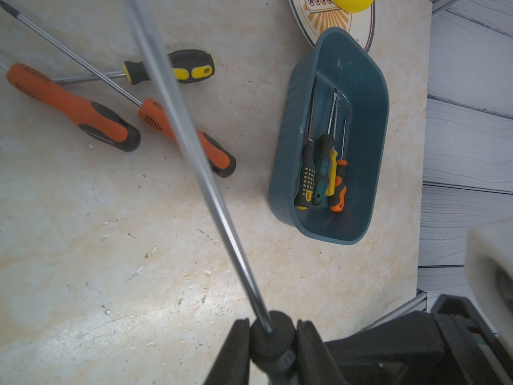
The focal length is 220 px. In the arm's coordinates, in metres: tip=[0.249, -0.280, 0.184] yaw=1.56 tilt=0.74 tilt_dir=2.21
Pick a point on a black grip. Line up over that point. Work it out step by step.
Black grip: pixel (274, 341)
Where the gripper would land: (173, 246)
Gap right in the picture ≈ -0.008 m (as if seen from straight overhead; perspective puts the point's pixel right of the landing spot)
Gap up in the picture ≈ 0.004 m
Picture right, in the arm's axes = (cos(yaw), sin(yaw)) = (cos(1.56), sin(1.56)) = (0.011, 1.000)
Picture up, in the arm's axes = (-sin(yaw), cos(yaw)) = (-1.000, 0.011)
Move = gap right · picture right + gap up · picture up = -0.008 · (0.011, 1.000) + 0.004 · (-1.000, 0.011) = (-0.004, -0.008) m
New position = tip + move = (0.249, -0.280) + (-0.004, -0.008) = (0.245, -0.288) m
Length of the move = √((-0.004)² + (-0.008)²) = 0.009 m
Lined up before the move (within 0.02 m)? 0.009 < 0.02, so yes
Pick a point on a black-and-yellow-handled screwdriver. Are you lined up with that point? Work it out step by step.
Black-and-yellow-handled screwdriver: pixel (181, 65)
Where the gripper would land: (173, 246)
Gap right in the picture ≈ 0.005 m
Gap up in the picture ≈ 0.165 m
Picture right, in the arm's axes = (cos(yaw), sin(yaw)) = (cos(1.56), sin(1.56)) = (0.011, 1.000)
Picture up, in the arm's axes = (-sin(yaw), cos(yaw)) = (-1.000, 0.011)
Move = gap right · picture right + gap up · picture up = 0.005 · (0.011, 1.000) + 0.165 · (-1.000, 0.011) = (-0.165, 0.007) m
New position = tip + move = (0.249, -0.280) + (-0.165, 0.007) = (0.084, -0.273) m
Length of the move = √((-0.165)² + 0.007²) = 0.165 m
Lined up (within 0.02 m)? 0.165 ≥ 0.02, so no
